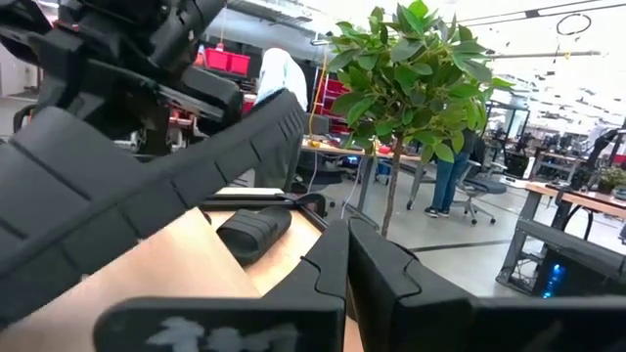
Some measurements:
Looking at the point at (315, 256) and the point at (621, 209), the one further back is the point at (621, 209).
The camera sees the point at (550, 190) at a depth of 2.3 m.
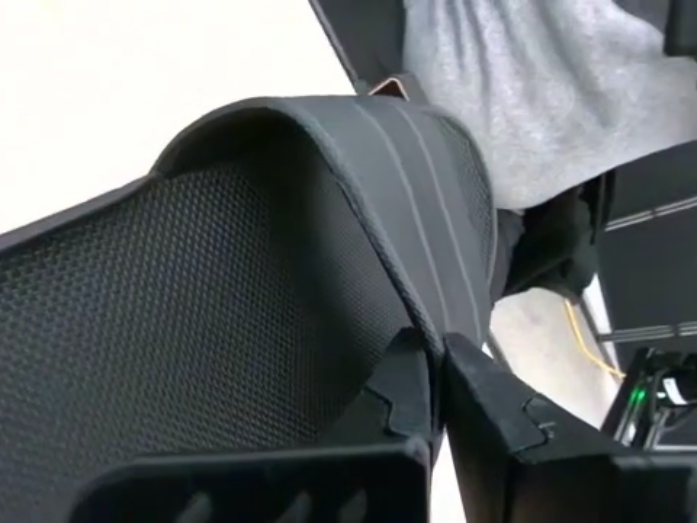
Looking at the point at (192, 276) and the point at (447, 392), the one further back is the point at (192, 276).
The camera sees the point at (558, 263) at a depth of 0.9 m.
